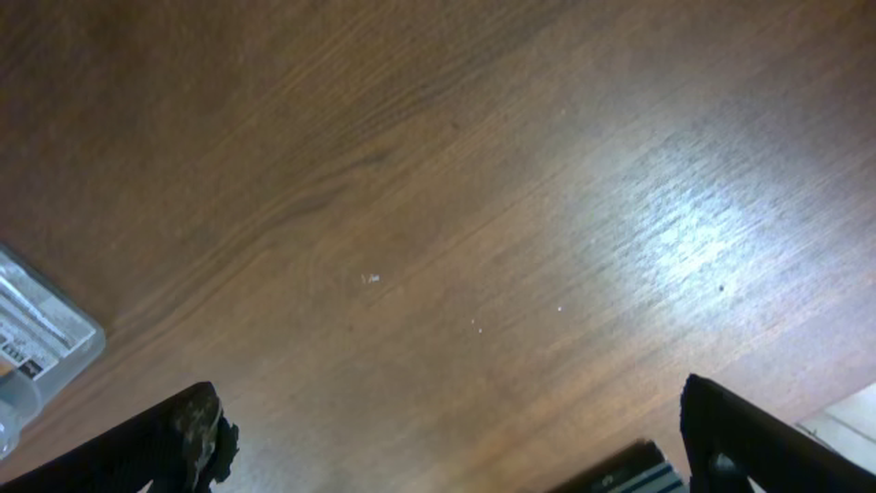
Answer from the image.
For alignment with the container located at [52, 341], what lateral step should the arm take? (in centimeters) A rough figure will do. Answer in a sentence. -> Relative to the jaws, the side-to-side position of the container located at [52, 341] is 24 centimeters left.
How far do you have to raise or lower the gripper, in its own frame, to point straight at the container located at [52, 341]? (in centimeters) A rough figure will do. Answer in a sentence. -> The TCP, moving up or down in gripper coordinates to center on the container located at [52, 341], needs to go 10 centimeters down.
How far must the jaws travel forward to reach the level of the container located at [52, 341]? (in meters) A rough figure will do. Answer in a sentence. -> The approach depth from the fingertips to the container located at [52, 341] is about 0.15 meters.
